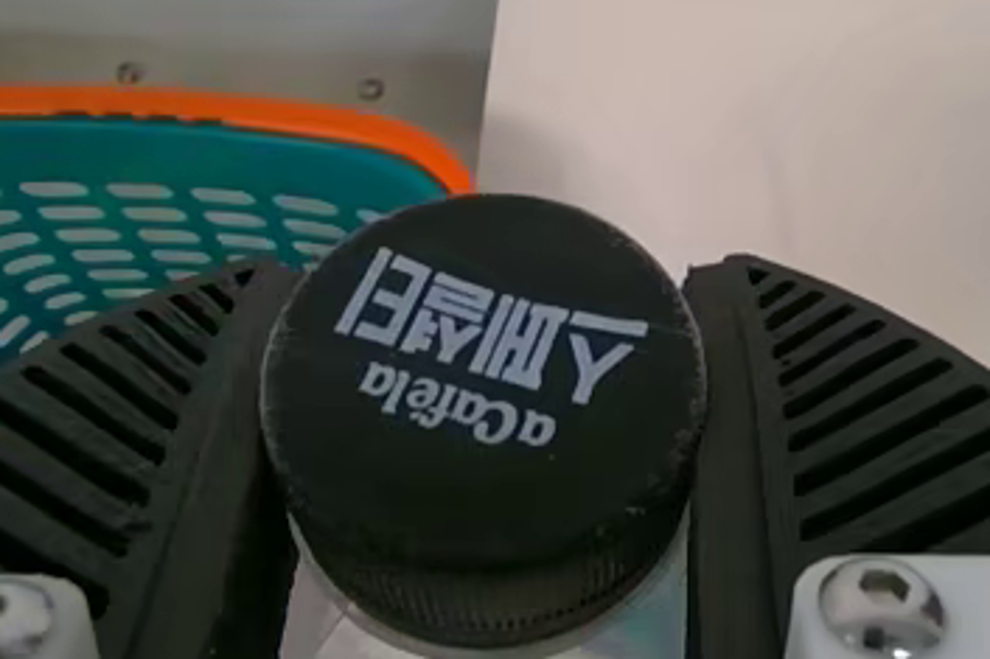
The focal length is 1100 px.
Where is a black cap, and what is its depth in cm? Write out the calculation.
Location: (483, 374)
Edge pixels: (482, 197), (482, 646)
Span in pixels = 646 − 197 = 449 px
Physical span ≈ 4.1 cm
Distance = focal length × physical span ÷ span in pixels = 1100 × 4.1 ÷ 449 = 10.0 cm
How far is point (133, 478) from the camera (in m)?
0.088
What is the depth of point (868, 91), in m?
0.454
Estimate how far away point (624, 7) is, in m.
0.471
